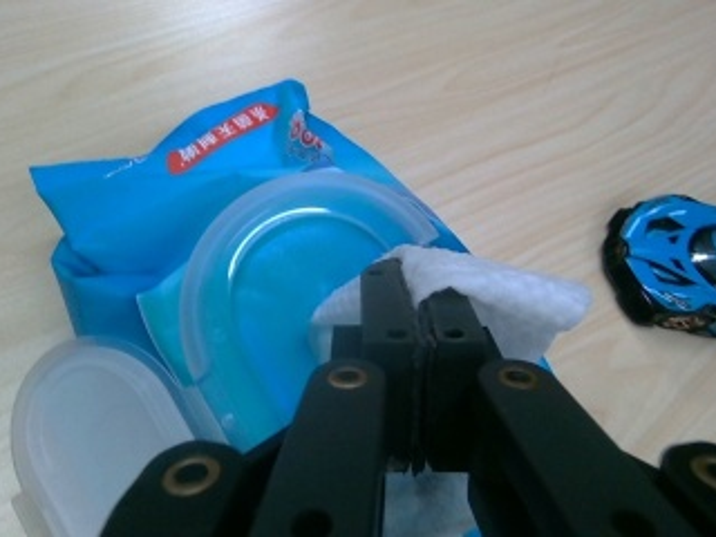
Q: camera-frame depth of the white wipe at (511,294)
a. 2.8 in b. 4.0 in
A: b.
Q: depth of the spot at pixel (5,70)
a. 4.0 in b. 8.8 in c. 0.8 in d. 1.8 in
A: b.
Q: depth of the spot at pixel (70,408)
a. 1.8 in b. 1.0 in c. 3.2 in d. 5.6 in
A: d.
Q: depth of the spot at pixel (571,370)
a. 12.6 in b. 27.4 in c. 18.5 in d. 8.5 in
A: d.
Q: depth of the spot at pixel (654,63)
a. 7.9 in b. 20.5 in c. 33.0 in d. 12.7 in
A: d.
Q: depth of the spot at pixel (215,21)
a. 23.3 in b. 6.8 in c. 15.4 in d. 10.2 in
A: d.
